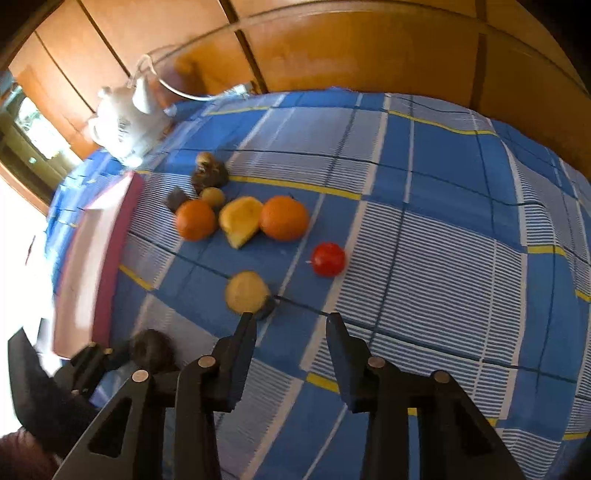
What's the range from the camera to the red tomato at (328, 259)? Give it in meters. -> Roughly 0.156 meters from the viewpoint.
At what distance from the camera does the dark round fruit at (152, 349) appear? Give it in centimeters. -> Roughly 15.4 centimeters.
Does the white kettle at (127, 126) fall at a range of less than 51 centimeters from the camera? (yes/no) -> yes
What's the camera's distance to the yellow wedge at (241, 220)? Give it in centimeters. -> Roughly 18.4 centimeters.
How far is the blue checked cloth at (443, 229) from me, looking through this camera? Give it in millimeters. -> I'd estimate 158 millimeters.
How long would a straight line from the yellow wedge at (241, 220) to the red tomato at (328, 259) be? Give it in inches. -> Roughly 3.1 inches.
